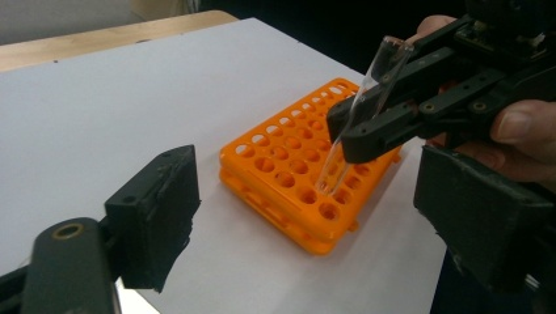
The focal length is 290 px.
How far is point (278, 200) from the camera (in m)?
0.228
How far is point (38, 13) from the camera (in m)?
1.686
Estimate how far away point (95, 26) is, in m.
1.743
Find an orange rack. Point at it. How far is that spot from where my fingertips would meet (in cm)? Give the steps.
Where the fingertips would meet: at (303, 162), depth ≈ 11.2 cm
Orange rack: at (273, 160), depth ≈ 25.4 cm
Ahead = object depth − fingertip depth = 25.4 − 11.2 = 14.2 cm
Right of the fingertips ≈ -1.4 cm
Down from the fingertips ≈ 0.1 cm
Straight-line distance = √(ahead² + right² + down²) = √(14.2² + (-1.4)² + 0.1²) = 14.3 cm
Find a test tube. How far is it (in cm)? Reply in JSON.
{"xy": [395, 50], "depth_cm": 12.9}
